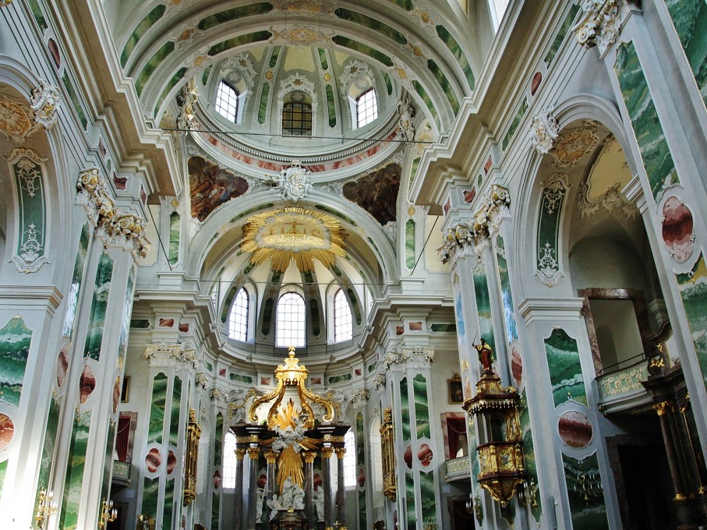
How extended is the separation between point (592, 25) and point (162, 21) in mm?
8300

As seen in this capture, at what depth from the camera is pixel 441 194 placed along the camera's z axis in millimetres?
13318

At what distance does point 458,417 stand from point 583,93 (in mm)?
11850

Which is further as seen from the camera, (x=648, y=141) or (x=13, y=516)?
(x=13, y=516)

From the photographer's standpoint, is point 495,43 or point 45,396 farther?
point 495,43

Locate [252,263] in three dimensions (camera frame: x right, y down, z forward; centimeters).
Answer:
(-391, -8, 2472)

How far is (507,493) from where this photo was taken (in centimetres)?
957

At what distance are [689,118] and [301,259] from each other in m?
20.3

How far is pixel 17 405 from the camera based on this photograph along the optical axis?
8170 millimetres

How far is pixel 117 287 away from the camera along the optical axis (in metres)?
11.2

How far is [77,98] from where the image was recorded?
9.87 metres

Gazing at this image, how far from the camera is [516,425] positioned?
10.00m

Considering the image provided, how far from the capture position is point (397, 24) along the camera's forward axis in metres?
13.4

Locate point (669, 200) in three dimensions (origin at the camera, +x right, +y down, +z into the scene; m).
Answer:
(2.97, -0.60, 5.89)

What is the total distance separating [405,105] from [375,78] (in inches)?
106

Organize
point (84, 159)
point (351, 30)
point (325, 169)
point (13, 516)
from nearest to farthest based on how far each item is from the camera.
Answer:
point (13, 516)
point (84, 159)
point (351, 30)
point (325, 169)

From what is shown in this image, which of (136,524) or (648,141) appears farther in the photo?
(136,524)

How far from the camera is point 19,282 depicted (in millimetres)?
8927

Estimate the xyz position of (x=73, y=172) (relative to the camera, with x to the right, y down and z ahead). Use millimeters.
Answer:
(-4267, -1409, 9748)

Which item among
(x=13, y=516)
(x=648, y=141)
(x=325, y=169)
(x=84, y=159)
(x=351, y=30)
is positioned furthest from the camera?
(x=325, y=169)

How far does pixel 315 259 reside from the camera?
86.4ft

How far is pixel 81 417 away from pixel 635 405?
8393 mm

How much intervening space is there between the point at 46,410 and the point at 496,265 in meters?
7.38
